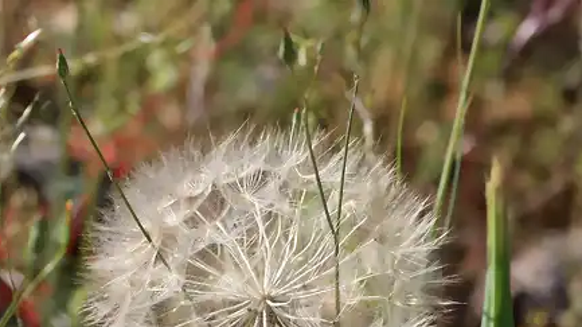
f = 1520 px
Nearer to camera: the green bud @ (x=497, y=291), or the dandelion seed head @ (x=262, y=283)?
The green bud
